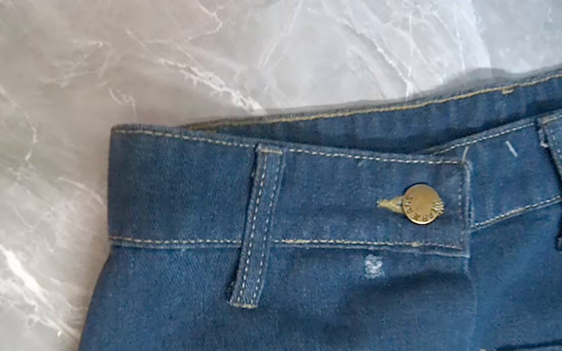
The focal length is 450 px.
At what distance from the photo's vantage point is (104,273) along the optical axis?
6.61 inches

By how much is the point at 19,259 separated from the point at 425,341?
0.178 meters

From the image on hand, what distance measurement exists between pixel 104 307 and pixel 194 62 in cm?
10.6

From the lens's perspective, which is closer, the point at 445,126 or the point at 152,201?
the point at 152,201

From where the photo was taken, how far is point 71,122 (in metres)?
0.183

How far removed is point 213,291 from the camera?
17.9 centimetres

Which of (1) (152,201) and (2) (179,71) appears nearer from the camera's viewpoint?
(1) (152,201)

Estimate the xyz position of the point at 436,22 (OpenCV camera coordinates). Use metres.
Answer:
(0.077, -0.072, 0.249)

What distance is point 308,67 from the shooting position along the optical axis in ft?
0.728

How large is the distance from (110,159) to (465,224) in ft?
0.531

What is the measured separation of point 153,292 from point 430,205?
0.424 feet

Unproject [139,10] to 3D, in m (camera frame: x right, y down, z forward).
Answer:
(-0.063, -0.067, 0.199)

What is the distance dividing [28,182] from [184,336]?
0.086m

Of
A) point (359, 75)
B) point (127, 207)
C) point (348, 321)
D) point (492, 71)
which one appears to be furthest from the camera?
point (492, 71)

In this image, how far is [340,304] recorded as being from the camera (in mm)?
197

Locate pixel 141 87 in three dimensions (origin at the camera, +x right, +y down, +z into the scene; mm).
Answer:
(-61, -35, 194)

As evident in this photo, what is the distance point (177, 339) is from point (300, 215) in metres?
0.070

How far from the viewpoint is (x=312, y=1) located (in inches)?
8.94

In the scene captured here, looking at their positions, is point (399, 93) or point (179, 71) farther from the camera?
point (399, 93)

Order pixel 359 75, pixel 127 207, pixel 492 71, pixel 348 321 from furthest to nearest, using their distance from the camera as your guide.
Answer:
1. pixel 492 71
2. pixel 359 75
3. pixel 348 321
4. pixel 127 207

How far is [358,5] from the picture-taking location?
0.235m

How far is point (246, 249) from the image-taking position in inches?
7.23

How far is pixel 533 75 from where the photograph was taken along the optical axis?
0.264m
